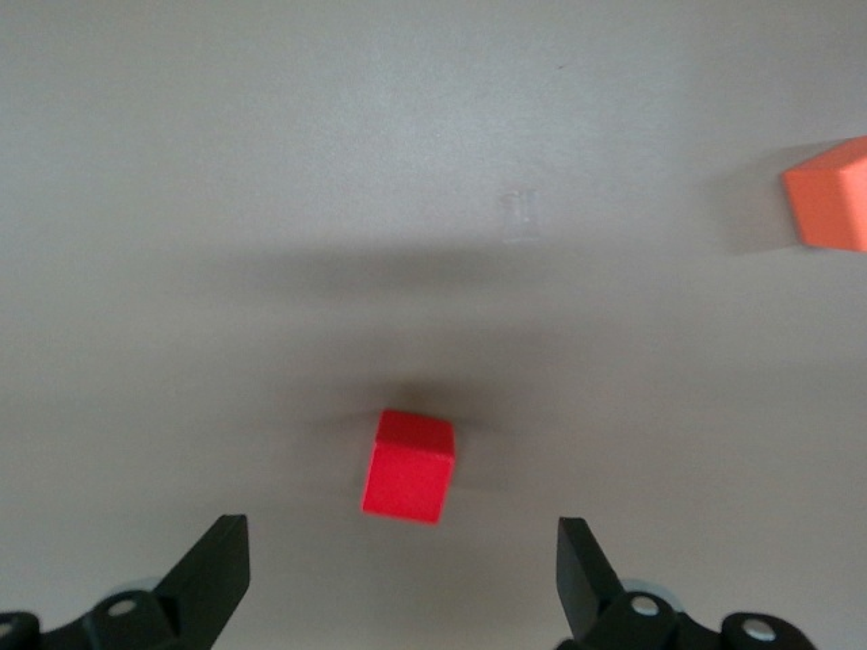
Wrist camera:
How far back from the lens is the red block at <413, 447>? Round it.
The camera is 31cm from the red block at <413, 447>.

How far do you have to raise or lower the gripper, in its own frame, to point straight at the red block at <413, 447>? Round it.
The TCP, moving up or down in gripper coordinates to center on the red block at <413, 447>, needs to go 2cm down.

